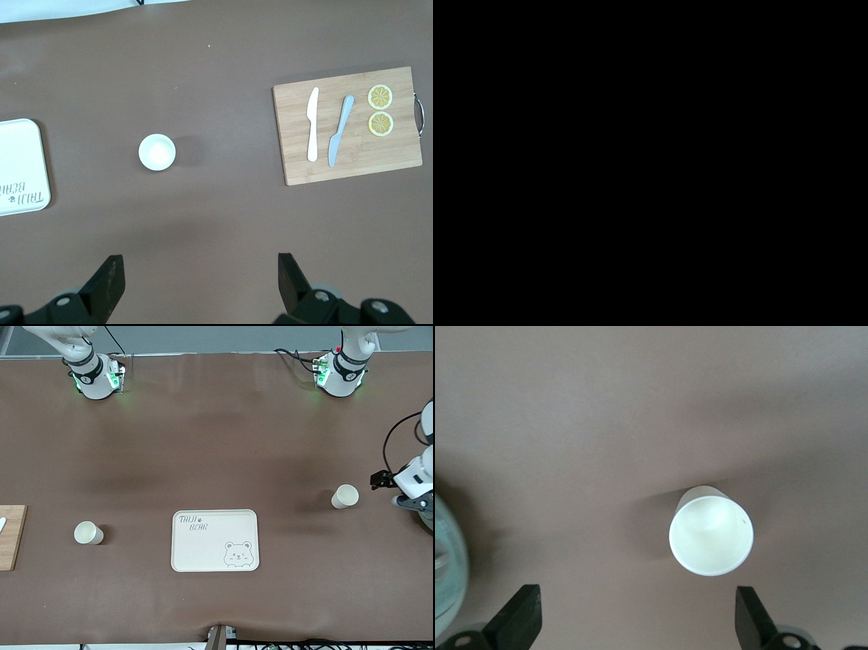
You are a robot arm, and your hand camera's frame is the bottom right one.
1. Checking: how far is pixel (492, 418) from my camera right now, in millimetres? Use a full sentence.
Pixel (492, 418) is at a depth of 366 mm.
2. From this vantage point, how far off is pixel (525, 571), in millimetres? Use a full sentence.
The estimated depth of pixel (525, 571) from the camera is 411 mm.
3. Report the point-to-point distance between pixel (492, 418) and pixel (626, 497). Answer in millimetres. Use a full sentence.
Taking depth into account, pixel (492, 418) and pixel (626, 497) are 173 mm apart.
4. I need to know which is nearer the camera, pixel (737, 616) or pixel (626, 497). Use a full sentence.
Checking pixel (737, 616) against pixel (626, 497), the one with less depth is pixel (737, 616).
